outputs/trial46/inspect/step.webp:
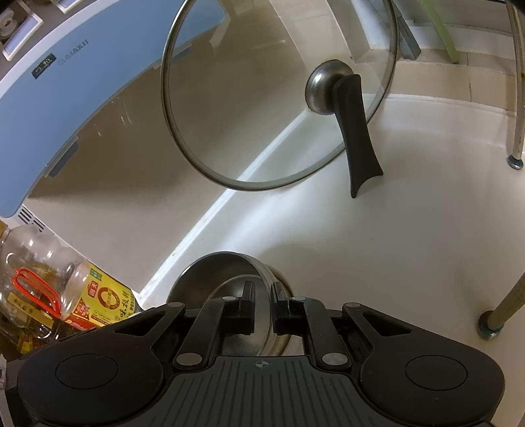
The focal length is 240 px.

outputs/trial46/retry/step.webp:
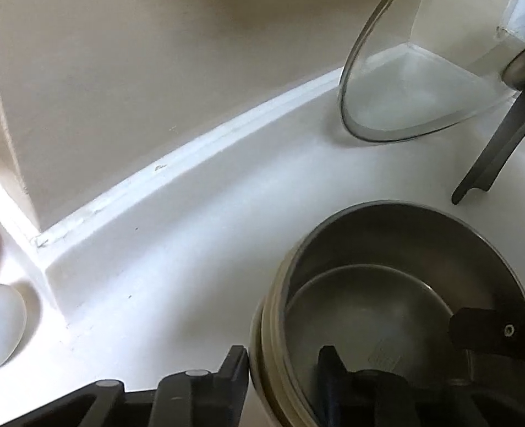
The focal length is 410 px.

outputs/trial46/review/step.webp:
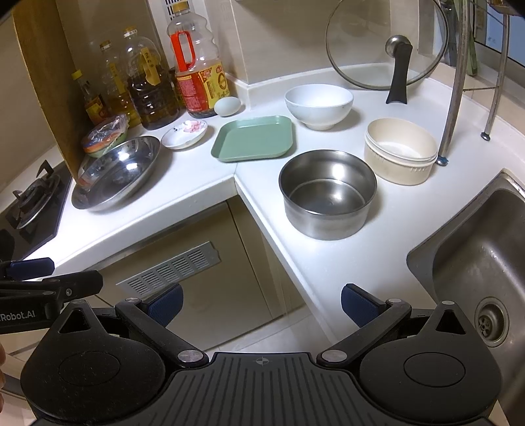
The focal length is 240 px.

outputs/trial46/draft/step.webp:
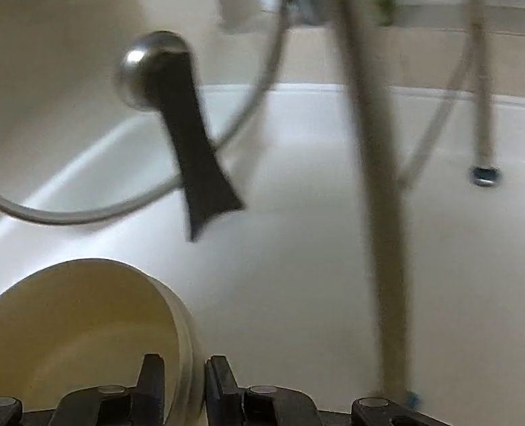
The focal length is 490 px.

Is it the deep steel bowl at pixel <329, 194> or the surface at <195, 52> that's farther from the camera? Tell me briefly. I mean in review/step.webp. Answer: Looks like the surface at <195, 52>.
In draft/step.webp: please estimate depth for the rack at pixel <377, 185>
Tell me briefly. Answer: Depth: 170 mm.
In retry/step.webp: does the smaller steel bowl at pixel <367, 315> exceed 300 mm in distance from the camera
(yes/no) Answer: no
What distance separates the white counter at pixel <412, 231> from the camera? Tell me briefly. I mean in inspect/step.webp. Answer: 247 mm.
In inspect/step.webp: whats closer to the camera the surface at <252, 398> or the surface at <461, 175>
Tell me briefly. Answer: The surface at <252, 398> is closer to the camera.
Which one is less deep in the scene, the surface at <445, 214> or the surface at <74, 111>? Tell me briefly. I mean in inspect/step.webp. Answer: The surface at <74, 111>, I think.
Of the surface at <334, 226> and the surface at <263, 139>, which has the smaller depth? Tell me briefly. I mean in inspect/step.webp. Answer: The nearer one is the surface at <334, 226>.
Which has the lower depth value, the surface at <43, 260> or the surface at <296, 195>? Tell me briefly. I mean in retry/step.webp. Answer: It's the surface at <43, 260>.
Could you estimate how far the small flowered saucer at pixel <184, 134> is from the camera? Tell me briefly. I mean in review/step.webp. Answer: 492 mm, roughly.
